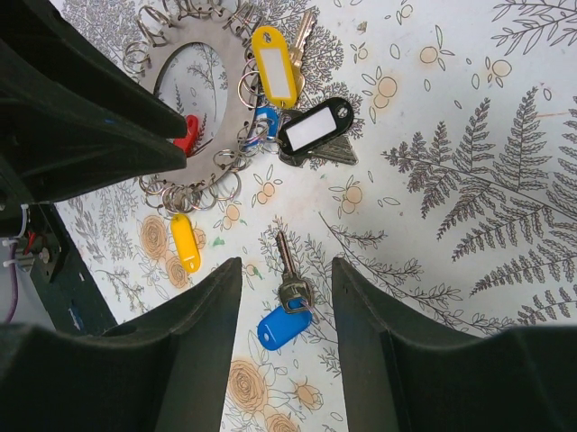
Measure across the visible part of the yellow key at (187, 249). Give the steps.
Actual size ≈ 4.8 cm
Edge pixels: (178, 215), (193, 272)
Size in the image = √((193 − 178)² + (272 − 215)²) = 59 px
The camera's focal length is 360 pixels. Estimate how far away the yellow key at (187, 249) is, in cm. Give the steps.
Depth = focal length × actual size ÷ size in the image = 360 × 4.8 ÷ 59 = 29.3 cm
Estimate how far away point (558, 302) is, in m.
0.151
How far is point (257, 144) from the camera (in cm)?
23.8
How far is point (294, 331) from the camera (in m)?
0.226
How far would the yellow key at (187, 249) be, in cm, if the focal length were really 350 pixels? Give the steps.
Depth = focal length × actual size ÷ size in the image = 350 × 4.8 ÷ 59 = 28.5 cm
